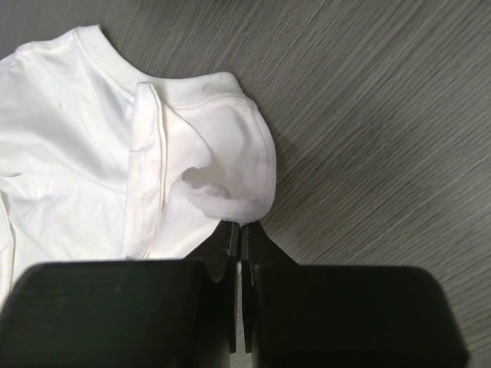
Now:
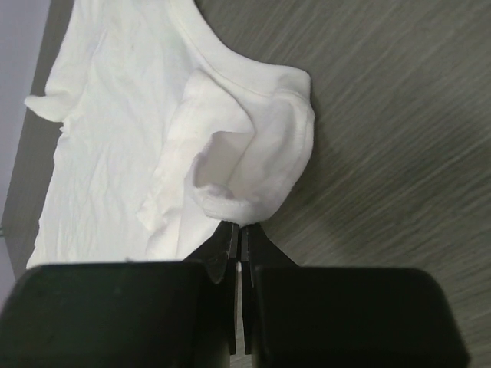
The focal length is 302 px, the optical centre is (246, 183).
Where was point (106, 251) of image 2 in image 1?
hidden
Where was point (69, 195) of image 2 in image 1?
hidden
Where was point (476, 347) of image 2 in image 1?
out of view
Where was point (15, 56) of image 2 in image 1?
out of view
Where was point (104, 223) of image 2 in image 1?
hidden
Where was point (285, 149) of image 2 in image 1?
hidden
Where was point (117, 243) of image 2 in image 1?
hidden
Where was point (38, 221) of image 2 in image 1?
out of view
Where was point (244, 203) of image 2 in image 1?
moved
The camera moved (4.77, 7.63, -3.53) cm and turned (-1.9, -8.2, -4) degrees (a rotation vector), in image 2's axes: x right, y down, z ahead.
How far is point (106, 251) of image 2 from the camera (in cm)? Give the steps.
Same point in image 1: hidden, so can't triangulate
Depth by eye ≈ 40.9 cm
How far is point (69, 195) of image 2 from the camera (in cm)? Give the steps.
Same point in image 1: hidden, so can't triangulate
Depth by eye ≈ 47.6 cm
